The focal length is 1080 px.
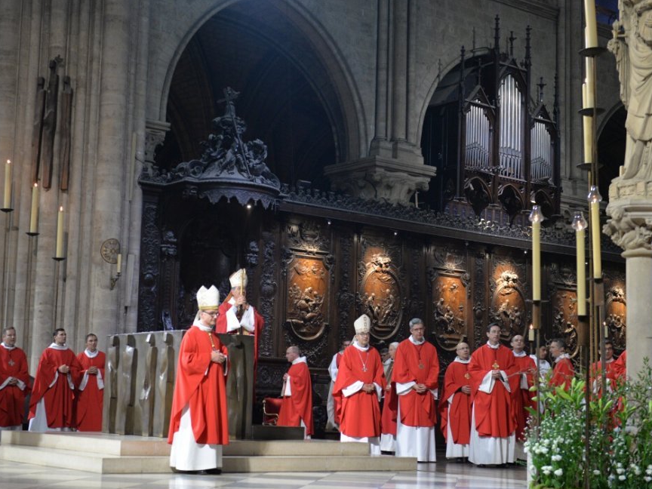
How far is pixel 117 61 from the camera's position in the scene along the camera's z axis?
1734 centimetres

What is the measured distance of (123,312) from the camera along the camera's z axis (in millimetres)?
16824

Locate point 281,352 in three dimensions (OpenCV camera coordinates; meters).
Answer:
(-0.75, 1.85, 18.32)

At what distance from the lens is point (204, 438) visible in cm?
955

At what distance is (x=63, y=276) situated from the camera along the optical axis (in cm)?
1672

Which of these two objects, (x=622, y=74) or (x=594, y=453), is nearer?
(x=594, y=453)

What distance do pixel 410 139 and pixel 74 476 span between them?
567 inches

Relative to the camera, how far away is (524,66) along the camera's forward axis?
77.8 feet

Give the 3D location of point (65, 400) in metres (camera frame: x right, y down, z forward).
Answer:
(-3.77, 2.25, 15.43)

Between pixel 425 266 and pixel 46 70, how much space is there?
26.0 ft

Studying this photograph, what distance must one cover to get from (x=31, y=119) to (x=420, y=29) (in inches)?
363

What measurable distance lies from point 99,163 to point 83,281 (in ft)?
6.29

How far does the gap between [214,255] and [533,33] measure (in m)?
11.0

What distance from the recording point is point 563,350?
15159mm

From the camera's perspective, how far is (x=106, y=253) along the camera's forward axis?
654 inches

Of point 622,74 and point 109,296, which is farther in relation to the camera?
point 109,296

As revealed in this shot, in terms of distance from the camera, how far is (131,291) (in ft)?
55.8

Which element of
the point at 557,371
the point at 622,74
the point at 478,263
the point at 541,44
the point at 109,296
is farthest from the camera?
the point at 541,44

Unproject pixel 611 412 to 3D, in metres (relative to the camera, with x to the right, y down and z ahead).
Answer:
(2.02, 1.19, 7.67)

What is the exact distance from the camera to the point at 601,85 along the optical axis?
26.3 metres

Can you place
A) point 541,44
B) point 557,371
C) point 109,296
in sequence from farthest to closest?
point 541,44 → point 109,296 → point 557,371

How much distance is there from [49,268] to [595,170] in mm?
11388

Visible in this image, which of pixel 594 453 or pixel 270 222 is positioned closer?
pixel 594 453
